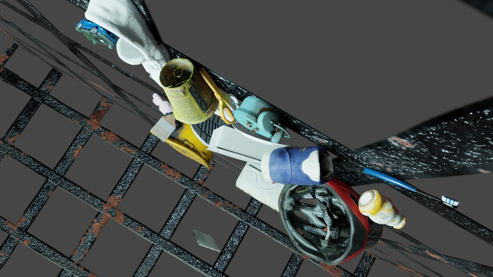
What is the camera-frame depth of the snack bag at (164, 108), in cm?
80.2
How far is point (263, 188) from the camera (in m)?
1.186
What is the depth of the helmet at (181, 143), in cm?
123.3
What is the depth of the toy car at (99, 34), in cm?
74.5
